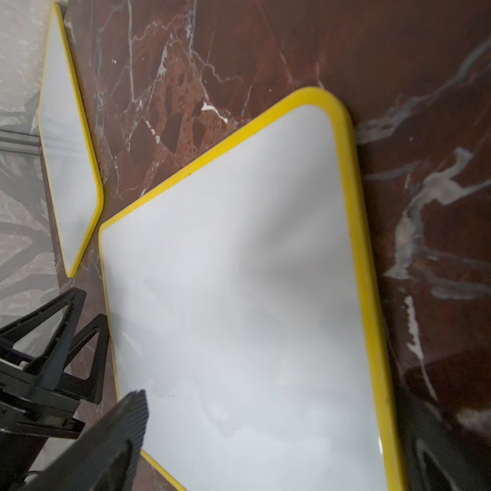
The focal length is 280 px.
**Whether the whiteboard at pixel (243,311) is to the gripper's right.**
No.

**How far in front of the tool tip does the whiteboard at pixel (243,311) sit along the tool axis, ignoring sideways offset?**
0.055 m ahead.

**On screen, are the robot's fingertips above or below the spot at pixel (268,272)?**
The robot's fingertips appear below the spot at pixel (268,272) in the picture.

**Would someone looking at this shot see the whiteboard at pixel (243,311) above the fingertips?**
Yes.

